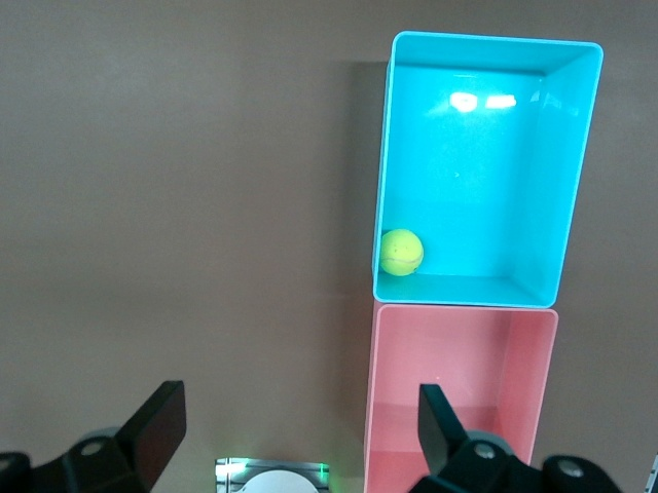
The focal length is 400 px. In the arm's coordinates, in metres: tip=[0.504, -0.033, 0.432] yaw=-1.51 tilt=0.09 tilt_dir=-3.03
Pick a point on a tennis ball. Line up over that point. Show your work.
Tennis ball: at (401, 252)
Going straight down, the gripper lands at: (319, 228)
Gap right in the picture ≈ 0.111 m
Gap up in the picture ≈ -0.025 m
Picture right, in the arm's axes = (cos(yaw), sin(yaw)) = (cos(-1.51), sin(-1.51)) = (0.061, -0.998)
Picture up, in the arm's axes = (-sin(yaw), cos(yaw)) = (0.998, 0.061)
Move = gap right · picture right + gap up · picture up = 0.111 · (0.061, -0.998) + (-0.025) · (0.998, 0.061) = (-0.018, -0.112) m
New position = tip + move = (0.504, -0.033) + (-0.018, -0.112) = (0.486, -0.145) m
Length of the move = √((-0.018)² + (-0.112)²) = 0.113 m
Lined up before the move (within 0.02 m)? 0.113 ≥ 0.02, so no
